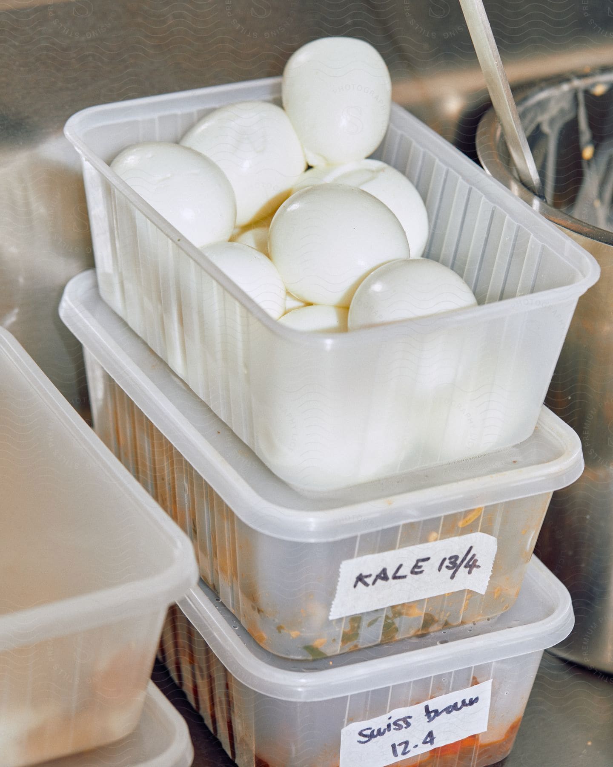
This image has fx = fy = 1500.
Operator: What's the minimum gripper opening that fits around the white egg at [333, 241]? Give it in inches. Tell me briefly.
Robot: Measured across, the white egg at [333, 241] comes to 2 in.
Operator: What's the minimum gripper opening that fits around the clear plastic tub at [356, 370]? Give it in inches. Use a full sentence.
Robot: Measured across, the clear plastic tub at [356, 370] comes to 5 in.
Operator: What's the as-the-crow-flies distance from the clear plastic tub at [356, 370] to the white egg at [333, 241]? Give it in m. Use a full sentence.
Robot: The 3D distance between the clear plastic tub at [356, 370] and the white egg at [333, 241] comes to 0.06 m.
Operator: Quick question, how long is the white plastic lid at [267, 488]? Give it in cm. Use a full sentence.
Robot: At its longest, the white plastic lid at [267, 488] measures roughly 18 cm.
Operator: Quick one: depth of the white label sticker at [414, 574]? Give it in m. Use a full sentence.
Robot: In this image, the depth of the white label sticker at [414, 574] is roughly 0.50 m.
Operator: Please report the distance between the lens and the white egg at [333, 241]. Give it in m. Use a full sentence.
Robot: The estimated depth of the white egg at [333, 241] from the camera is 0.50 m.
